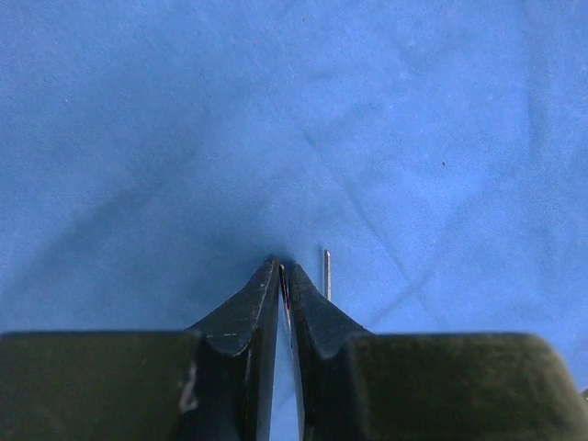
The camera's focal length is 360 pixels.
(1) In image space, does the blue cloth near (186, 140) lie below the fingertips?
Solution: No
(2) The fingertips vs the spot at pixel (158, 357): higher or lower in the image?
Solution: Higher
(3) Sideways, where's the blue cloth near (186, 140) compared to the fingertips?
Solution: Left: 3.1 cm
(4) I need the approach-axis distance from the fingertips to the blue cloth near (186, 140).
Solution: About 1.5 cm
